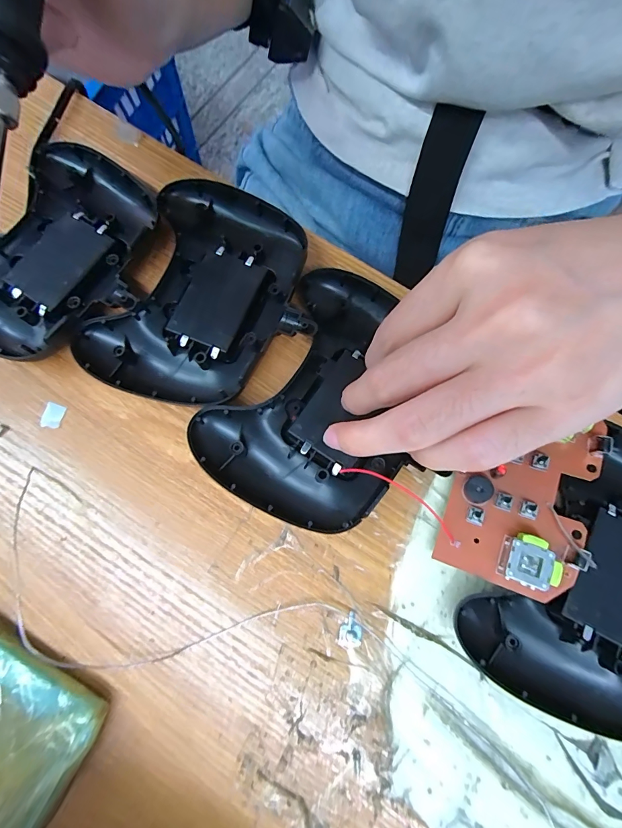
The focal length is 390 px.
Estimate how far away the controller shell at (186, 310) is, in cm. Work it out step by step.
Endpoints: (262, 201), (144, 397)
Real span: about 12.0 cm
Apparent span = sqrt((262 - 144)^2 + (397 - 201)^2) = 229 px
Distance from the camera = focal length * real span / apparent span = 390 * 12.0 / 229 = 20.4 cm
